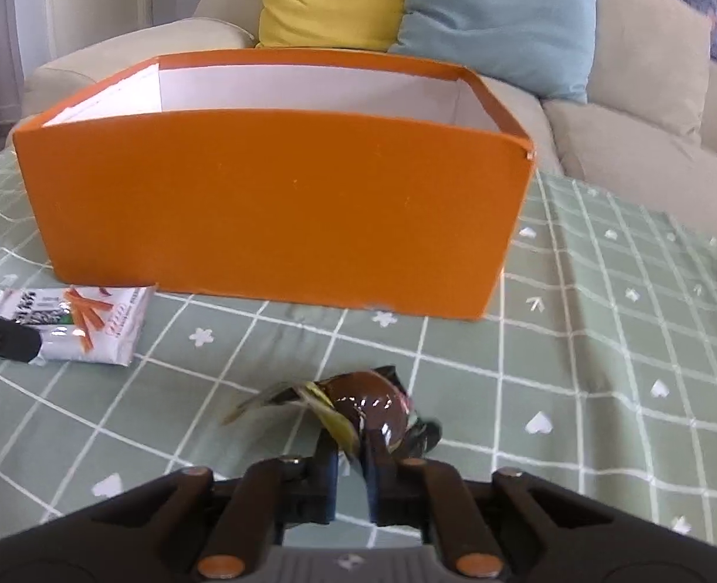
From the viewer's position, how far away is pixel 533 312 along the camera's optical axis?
10.67 inches

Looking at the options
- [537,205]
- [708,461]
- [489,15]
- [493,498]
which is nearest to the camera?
[493,498]

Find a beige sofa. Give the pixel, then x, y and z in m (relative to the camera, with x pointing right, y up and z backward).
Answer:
(651, 115), at (0.678, 0.428, -0.800)

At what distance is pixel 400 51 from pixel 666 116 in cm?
64.0

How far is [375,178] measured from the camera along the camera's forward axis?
0.20 metres

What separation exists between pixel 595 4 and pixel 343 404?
3.536 feet

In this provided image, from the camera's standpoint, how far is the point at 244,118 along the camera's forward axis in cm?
18.6

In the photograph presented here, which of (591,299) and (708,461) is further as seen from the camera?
(591,299)

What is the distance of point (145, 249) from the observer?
235 mm

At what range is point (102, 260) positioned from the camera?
24.2 cm

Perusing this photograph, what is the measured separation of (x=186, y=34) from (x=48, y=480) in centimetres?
103.2

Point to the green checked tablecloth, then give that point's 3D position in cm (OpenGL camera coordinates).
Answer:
(592, 351), at (14.4, -3.4, -24.1)

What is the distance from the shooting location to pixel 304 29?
919 mm

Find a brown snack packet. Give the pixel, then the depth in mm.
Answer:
(367,406), 137 mm

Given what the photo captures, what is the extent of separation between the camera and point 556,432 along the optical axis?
0.20 metres

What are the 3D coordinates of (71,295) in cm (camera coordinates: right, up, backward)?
(-18.0, 0.2, -23.5)

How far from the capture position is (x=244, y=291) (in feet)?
0.83

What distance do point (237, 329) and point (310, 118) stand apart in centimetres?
12.0

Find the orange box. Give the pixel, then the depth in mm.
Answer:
[270,192], 210 mm

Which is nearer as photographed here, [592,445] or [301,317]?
[592,445]

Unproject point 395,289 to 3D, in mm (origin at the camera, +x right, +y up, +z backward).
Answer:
(21, 1, -247)
